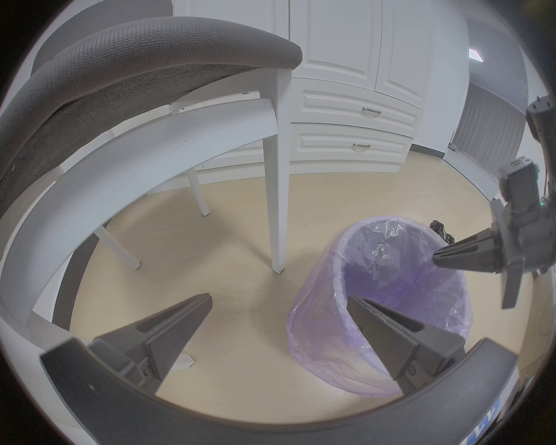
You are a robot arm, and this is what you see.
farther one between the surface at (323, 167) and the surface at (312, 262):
the surface at (323, 167)
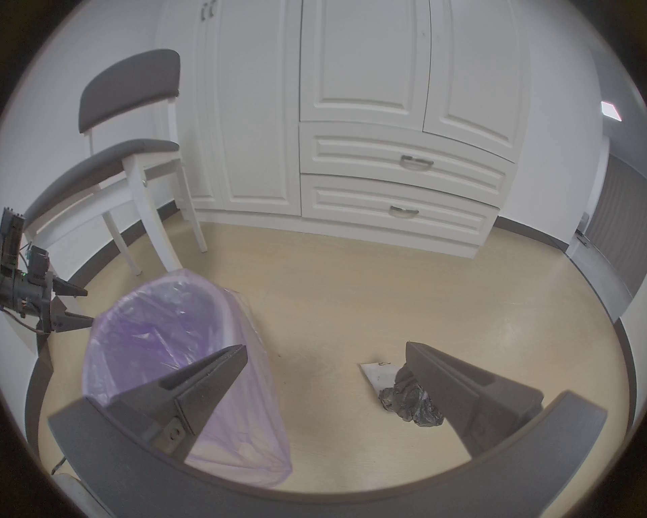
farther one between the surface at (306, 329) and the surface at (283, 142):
the surface at (283, 142)
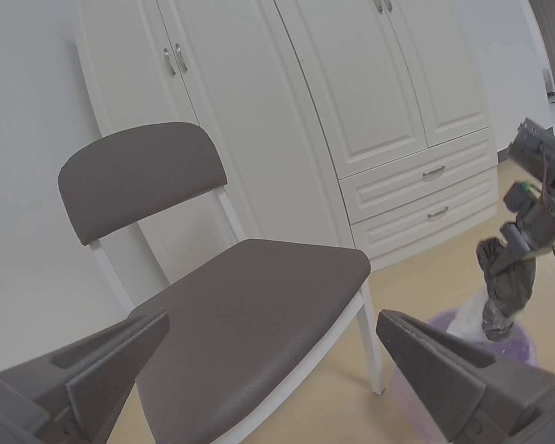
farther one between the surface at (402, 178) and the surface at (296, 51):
the surface at (402, 178)
